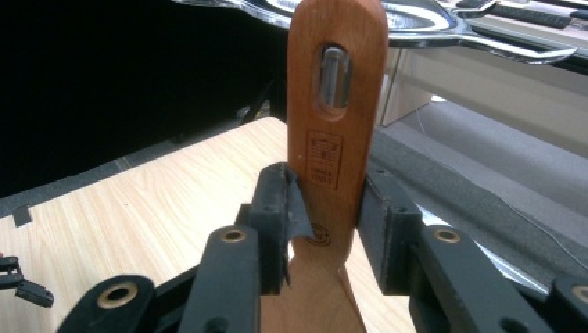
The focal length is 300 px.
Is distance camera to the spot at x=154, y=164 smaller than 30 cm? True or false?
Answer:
False.
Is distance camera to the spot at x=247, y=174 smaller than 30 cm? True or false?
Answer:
False.
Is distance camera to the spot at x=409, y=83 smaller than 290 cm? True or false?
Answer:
True.
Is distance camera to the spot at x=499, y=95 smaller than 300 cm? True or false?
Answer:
True.
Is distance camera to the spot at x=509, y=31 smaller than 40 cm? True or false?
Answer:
False.
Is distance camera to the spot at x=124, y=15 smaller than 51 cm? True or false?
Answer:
False.
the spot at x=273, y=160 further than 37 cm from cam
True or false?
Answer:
True.
